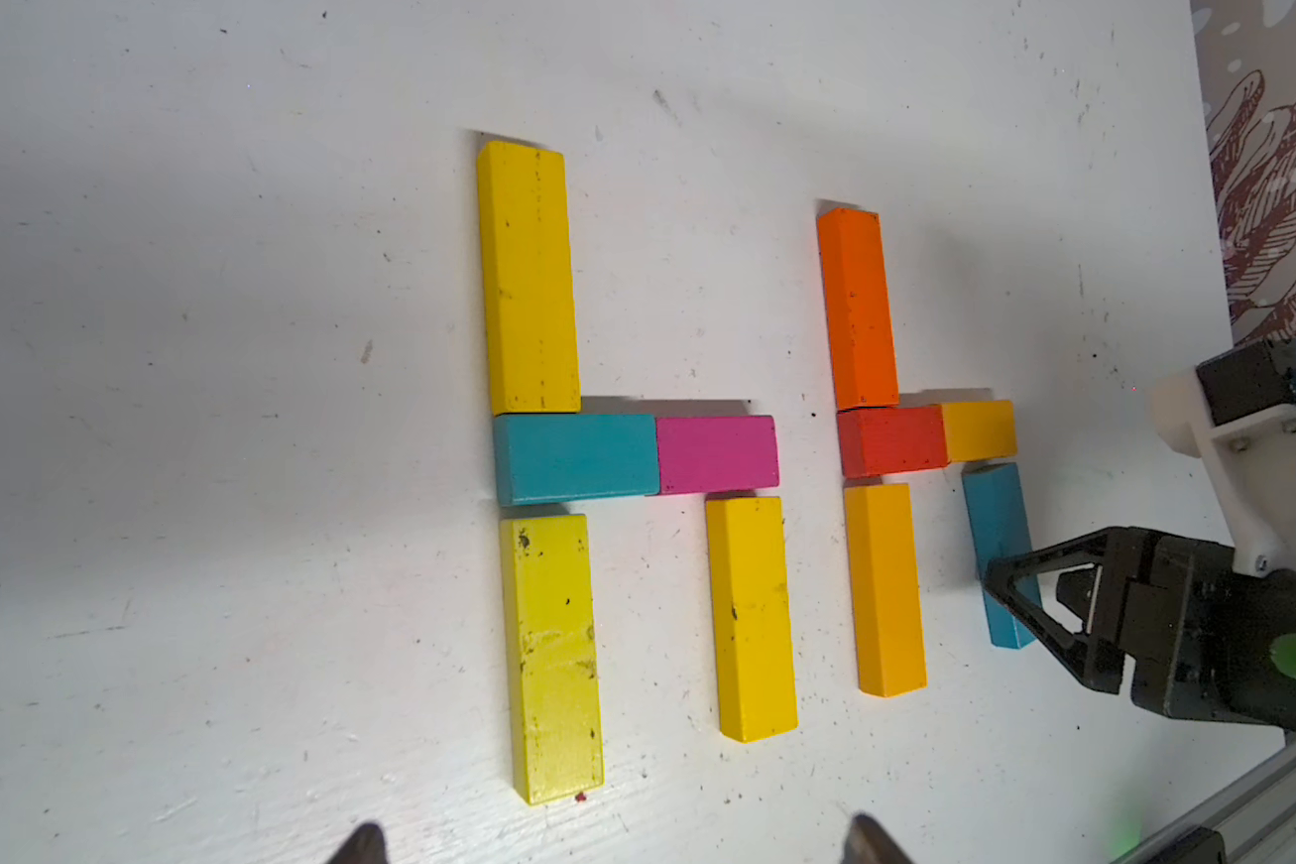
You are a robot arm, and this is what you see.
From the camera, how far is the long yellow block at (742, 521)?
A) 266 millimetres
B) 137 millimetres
A
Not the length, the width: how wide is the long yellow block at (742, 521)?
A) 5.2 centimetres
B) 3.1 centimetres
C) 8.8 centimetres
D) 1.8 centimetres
B
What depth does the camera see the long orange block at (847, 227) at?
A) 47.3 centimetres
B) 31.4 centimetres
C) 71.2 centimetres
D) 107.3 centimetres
B
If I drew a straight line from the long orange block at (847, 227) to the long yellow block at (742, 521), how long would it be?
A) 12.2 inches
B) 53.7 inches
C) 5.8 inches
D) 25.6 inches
C
